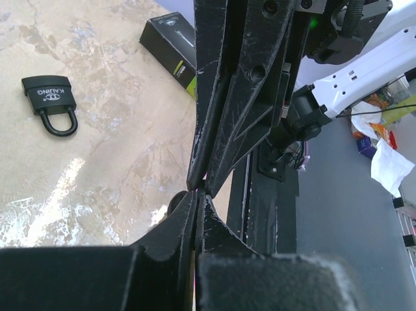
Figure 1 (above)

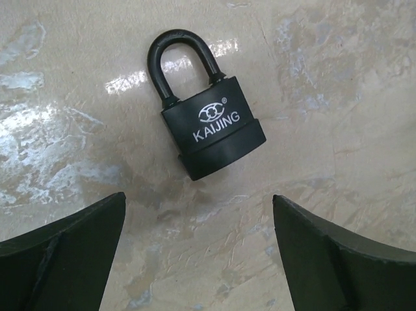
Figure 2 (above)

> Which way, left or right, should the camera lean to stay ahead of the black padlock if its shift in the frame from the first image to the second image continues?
Right
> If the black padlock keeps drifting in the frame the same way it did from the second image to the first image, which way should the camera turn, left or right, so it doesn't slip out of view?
Left
